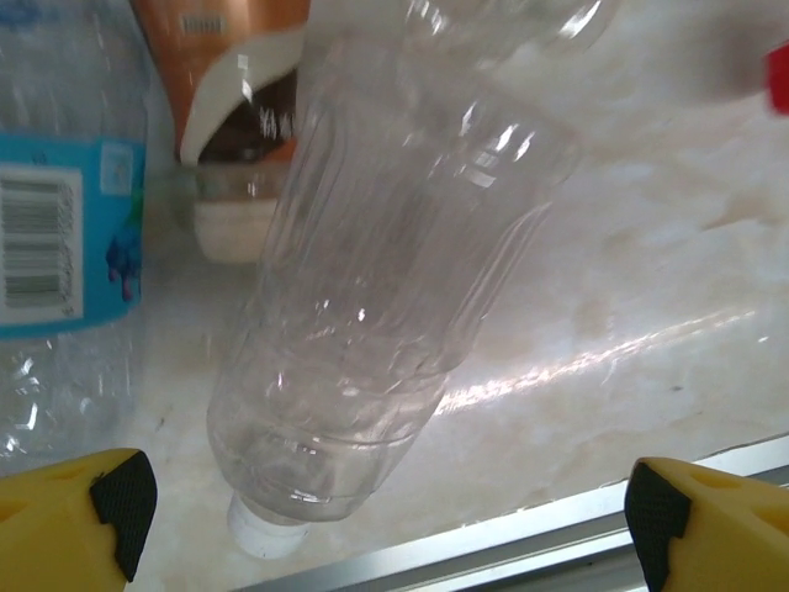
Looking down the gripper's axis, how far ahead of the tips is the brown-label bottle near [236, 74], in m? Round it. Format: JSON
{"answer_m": 0.07}
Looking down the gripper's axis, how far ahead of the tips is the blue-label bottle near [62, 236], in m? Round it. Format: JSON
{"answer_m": 0.04}
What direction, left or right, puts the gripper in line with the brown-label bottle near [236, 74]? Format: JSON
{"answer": "left"}
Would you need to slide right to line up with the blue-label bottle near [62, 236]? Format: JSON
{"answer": false}
